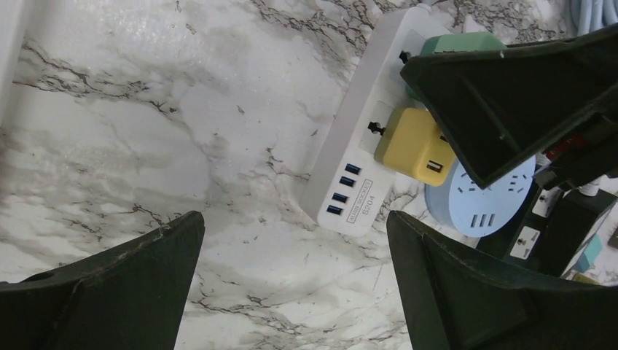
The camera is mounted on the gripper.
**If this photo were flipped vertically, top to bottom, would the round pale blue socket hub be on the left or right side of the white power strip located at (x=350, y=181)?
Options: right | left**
right

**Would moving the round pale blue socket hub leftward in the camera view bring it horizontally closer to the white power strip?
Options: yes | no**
yes

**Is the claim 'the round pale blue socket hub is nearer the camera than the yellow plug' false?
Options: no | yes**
yes

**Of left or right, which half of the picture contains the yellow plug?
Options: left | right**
right

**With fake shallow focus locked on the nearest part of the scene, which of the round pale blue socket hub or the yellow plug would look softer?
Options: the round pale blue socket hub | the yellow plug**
the round pale blue socket hub

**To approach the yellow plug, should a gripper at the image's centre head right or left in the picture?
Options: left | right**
right

